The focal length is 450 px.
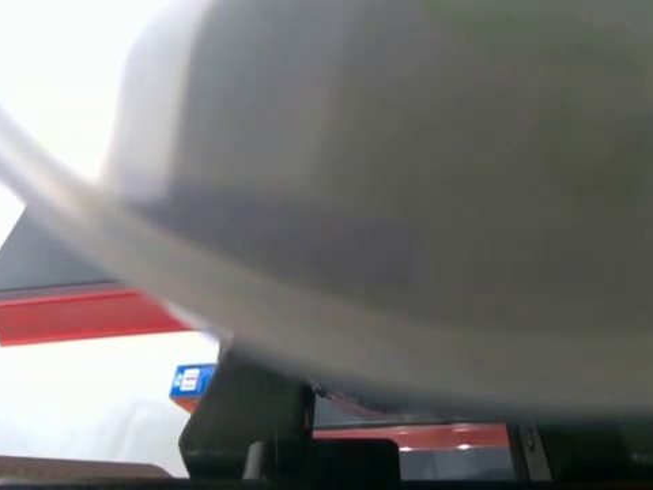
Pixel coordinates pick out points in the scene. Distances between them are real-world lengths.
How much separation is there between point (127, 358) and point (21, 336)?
1059mm

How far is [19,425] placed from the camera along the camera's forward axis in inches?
50.01

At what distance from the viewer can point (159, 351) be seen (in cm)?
134.1

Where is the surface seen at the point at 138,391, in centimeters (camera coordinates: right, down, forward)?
(-50.9, 39.9, 128.3)

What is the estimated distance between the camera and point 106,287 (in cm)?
34.4

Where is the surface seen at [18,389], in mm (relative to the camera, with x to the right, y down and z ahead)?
(-857, 406, 1342)

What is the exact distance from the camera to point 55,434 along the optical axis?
124.0cm

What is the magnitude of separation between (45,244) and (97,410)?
41.47 inches

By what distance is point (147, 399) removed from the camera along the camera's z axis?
4.140 feet

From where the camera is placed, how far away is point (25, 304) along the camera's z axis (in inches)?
13.92

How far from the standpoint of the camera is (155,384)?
1.28m

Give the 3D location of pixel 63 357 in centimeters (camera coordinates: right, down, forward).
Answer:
(-76.2, 32.8, 139.0)

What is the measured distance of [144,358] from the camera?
1.34 m

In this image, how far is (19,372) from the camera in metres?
1.38
